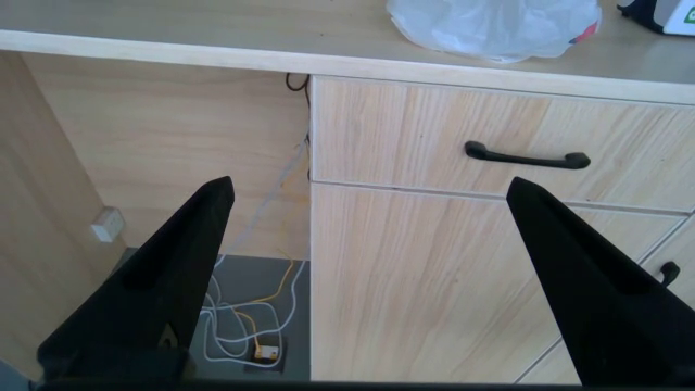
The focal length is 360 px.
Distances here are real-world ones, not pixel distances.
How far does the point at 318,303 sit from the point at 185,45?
0.411 metres

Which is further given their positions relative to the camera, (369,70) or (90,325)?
(369,70)

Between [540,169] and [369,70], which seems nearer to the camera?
[369,70]

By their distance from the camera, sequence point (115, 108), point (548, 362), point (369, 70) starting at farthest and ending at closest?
point (115, 108) > point (548, 362) > point (369, 70)

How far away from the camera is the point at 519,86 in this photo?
31.7 cm

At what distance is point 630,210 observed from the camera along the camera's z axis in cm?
40.1

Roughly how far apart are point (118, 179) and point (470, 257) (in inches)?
41.09

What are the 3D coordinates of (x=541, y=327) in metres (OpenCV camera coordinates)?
(0.330, 0.215, 0.600)

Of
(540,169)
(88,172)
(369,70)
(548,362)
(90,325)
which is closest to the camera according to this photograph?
(90,325)

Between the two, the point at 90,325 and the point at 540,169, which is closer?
the point at 90,325

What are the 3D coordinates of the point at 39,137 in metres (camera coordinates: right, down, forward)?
(-0.765, -0.157, 0.884)

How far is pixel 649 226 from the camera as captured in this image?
0.417 meters

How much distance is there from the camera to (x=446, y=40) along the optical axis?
314 mm

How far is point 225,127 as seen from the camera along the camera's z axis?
927mm

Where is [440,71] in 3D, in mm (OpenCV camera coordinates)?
(82, -114, 312)

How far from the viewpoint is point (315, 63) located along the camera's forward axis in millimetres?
318

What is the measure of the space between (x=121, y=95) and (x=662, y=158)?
1039 mm

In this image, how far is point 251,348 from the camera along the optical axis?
1063mm

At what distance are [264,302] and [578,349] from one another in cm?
114.8

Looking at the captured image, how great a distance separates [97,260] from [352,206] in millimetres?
1087

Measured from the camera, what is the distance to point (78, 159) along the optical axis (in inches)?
39.81

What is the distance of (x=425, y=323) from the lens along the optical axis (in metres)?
0.604

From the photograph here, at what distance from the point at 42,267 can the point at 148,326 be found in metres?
1.163
